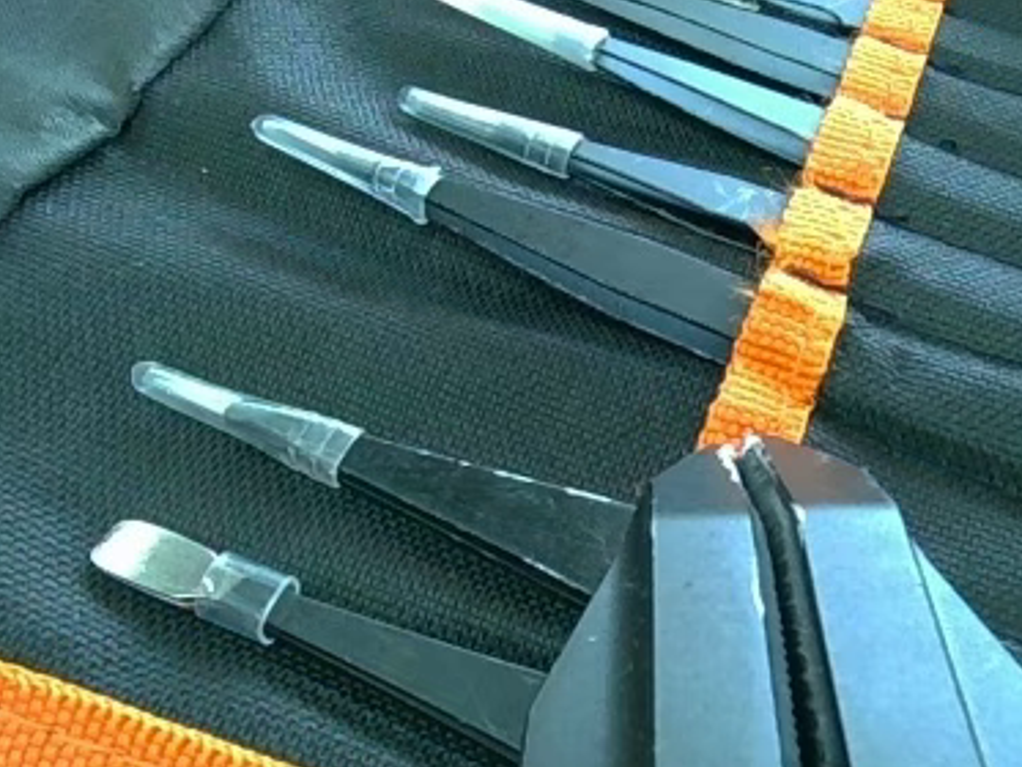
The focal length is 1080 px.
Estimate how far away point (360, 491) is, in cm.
11.4
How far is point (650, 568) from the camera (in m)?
0.07
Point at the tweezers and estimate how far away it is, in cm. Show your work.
Pixel: (617, 272)
Endpoints: (263, 115), (739, 325)
Size in pixels = √((739 − 263)² + (325 − 115)²) = 520 px
True size ≈ 6.5 cm
Depth = focal length × true size ÷ size in pixels = 1080 × 6.5 ÷ 520 = 13.5 cm
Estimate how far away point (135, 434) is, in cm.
11.5
